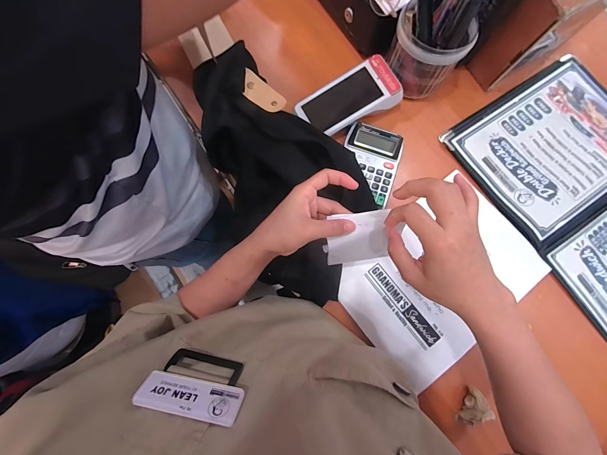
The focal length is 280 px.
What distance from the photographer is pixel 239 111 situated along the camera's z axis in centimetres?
42.7

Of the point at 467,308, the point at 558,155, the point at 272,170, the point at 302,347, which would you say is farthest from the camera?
the point at 558,155

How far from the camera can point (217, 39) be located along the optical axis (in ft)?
1.543

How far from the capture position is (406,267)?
0.860 ft

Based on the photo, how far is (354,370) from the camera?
0.255 meters

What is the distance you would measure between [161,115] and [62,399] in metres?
0.318

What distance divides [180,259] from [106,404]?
1.294 feet

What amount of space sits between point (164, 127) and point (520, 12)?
0.532 metres

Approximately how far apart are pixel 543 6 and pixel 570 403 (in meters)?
0.482

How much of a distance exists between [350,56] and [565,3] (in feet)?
0.973

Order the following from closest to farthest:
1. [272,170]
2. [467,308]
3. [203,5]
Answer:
1. [203,5]
2. [467,308]
3. [272,170]

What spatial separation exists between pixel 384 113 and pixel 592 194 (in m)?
0.362

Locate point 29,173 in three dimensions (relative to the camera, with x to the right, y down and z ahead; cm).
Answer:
(-22.3, -4.4, 22.8)

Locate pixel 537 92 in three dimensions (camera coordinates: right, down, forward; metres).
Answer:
(0.422, -0.244, 0.505)

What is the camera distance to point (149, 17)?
0.157m

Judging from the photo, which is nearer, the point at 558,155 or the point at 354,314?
the point at 354,314

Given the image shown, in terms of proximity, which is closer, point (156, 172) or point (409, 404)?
point (409, 404)

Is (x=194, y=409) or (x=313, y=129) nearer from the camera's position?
(x=194, y=409)

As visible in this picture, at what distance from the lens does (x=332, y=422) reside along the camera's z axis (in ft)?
0.665

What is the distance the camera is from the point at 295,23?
0.527 meters

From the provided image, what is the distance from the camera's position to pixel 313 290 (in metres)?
0.411

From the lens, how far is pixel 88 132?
0.249m

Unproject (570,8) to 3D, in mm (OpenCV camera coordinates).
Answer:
(344, -282, 359)
